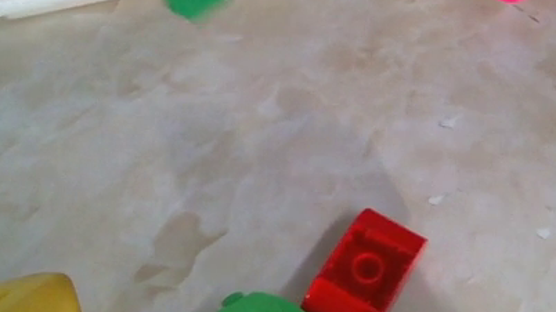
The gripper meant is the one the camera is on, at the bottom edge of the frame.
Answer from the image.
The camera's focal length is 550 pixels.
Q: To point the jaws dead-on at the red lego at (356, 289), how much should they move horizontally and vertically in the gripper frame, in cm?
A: right by 0.3 cm, down by 9.4 cm
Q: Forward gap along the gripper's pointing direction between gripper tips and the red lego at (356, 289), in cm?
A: 10.0 cm
